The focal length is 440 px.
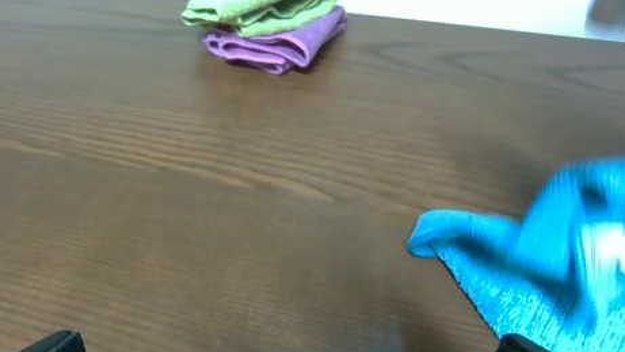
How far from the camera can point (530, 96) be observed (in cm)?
45.2

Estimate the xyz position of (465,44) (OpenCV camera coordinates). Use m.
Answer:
(0.179, -0.155, 0.537)

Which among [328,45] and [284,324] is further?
[328,45]

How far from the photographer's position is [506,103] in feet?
1.440

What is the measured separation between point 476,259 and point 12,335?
0.912 feet

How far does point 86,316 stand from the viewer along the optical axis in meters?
0.244

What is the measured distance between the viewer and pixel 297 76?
0.460m

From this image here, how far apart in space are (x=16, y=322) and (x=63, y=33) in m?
0.401

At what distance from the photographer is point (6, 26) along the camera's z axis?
20.59 inches

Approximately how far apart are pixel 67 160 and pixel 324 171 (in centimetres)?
20.8

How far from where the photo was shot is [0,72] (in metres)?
0.443

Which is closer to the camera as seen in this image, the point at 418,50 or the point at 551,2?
the point at 418,50

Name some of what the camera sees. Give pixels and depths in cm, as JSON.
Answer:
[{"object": "purple cloth", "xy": [275, 42], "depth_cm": 45.0}]

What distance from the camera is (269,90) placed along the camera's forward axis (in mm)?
440

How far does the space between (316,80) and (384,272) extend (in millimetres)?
242

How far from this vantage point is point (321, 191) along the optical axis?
1.094 ft

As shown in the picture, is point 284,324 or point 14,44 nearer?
point 284,324

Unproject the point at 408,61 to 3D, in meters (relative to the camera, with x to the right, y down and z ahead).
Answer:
(0.104, -0.125, 0.496)
